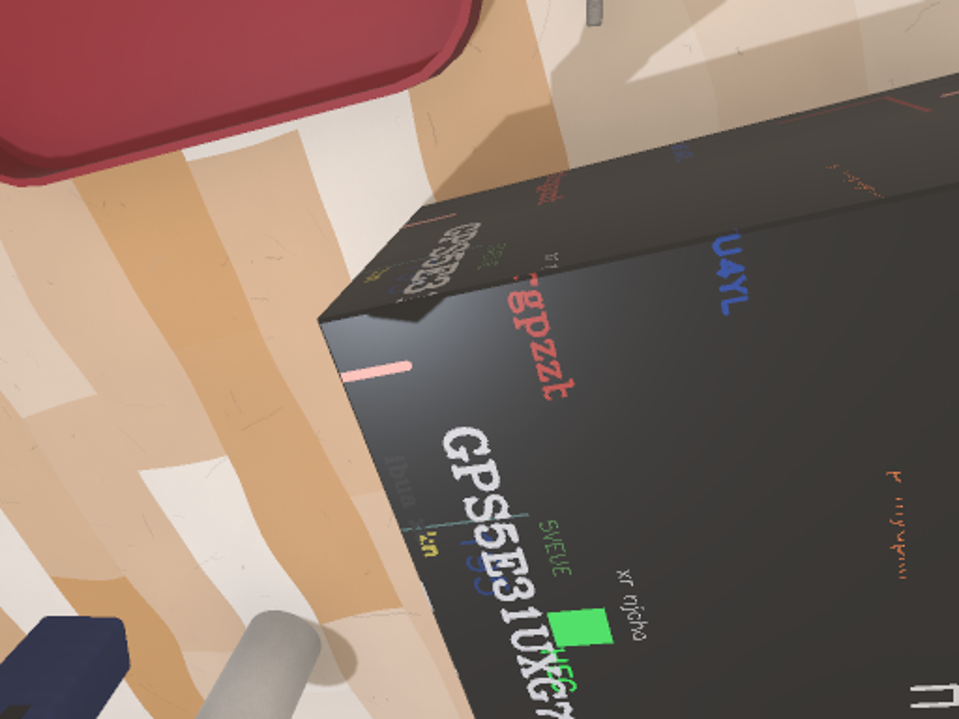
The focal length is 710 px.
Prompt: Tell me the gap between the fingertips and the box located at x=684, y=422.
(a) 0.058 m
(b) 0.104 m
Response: a

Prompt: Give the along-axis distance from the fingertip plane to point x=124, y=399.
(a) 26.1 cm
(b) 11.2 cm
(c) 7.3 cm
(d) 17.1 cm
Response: d

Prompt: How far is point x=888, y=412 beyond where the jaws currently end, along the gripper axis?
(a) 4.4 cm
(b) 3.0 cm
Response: a

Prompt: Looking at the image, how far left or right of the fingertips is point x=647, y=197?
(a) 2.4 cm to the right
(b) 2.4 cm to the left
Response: a

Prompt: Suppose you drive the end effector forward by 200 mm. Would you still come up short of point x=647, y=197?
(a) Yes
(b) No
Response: b

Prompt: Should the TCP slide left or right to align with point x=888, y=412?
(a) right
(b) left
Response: a

